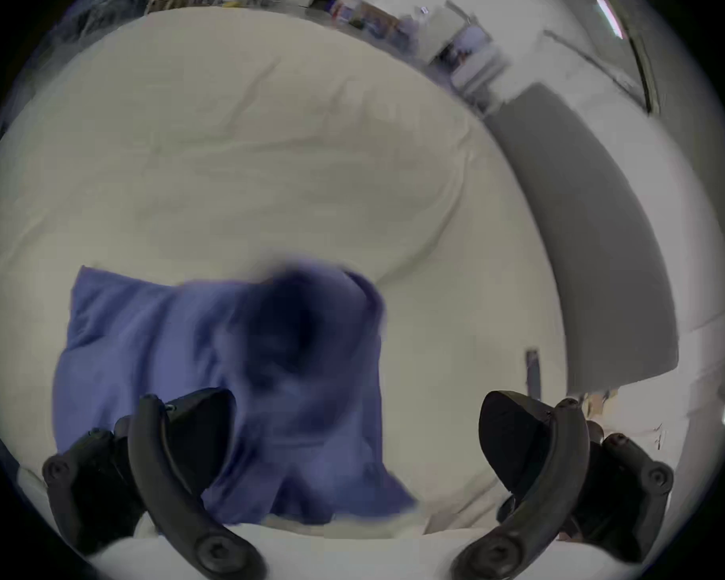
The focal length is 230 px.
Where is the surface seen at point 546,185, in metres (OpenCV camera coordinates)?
(0.810, -0.457, 0.706)

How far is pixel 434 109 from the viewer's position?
497 mm

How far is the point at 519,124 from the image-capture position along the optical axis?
77.8cm

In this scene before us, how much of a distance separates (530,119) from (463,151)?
2.718 ft

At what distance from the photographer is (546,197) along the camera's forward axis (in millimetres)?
712

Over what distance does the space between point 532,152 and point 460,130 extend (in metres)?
0.574

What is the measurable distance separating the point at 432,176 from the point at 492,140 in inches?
35.05

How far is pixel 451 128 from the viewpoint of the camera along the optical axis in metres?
0.497

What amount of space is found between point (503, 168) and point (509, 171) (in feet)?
0.281

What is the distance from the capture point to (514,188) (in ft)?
2.175

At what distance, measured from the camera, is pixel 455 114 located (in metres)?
0.613

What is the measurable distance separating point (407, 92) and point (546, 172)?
749 mm

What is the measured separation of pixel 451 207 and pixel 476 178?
0.681 ft

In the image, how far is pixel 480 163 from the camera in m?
0.513

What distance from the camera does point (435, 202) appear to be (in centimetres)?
31.7

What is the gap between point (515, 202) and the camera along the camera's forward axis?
59.6 cm

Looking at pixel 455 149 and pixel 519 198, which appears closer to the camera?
pixel 455 149

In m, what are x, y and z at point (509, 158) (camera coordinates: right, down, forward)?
(0.753, -0.670, 0.865)

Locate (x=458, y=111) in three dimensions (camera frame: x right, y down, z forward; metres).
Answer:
(0.390, -0.719, 0.670)
